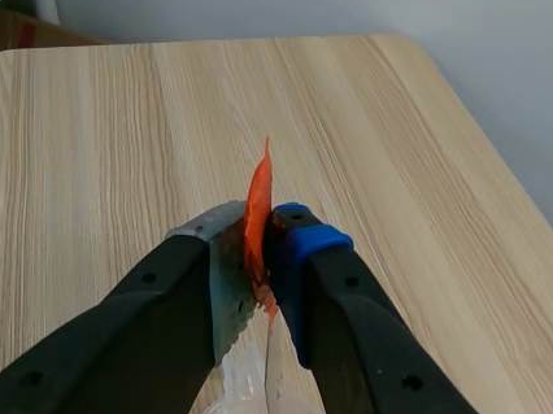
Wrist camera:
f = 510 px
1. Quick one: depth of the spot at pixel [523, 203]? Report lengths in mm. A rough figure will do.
573 millimeters from the camera.
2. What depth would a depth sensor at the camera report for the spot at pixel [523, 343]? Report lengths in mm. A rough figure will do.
About 460 millimeters.
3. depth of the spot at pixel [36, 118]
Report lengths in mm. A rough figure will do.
It's about 583 millimeters away.
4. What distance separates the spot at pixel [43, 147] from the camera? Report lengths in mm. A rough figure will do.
I'd estimate 557 millimeters.
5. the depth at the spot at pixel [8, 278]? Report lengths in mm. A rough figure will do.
Its depth is about 457 millimeters.
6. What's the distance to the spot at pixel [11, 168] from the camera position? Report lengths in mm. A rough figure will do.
Roughly 534 millimeters.
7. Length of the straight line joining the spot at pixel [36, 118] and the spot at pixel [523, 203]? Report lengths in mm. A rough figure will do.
About 563 millimeters, straight-line.
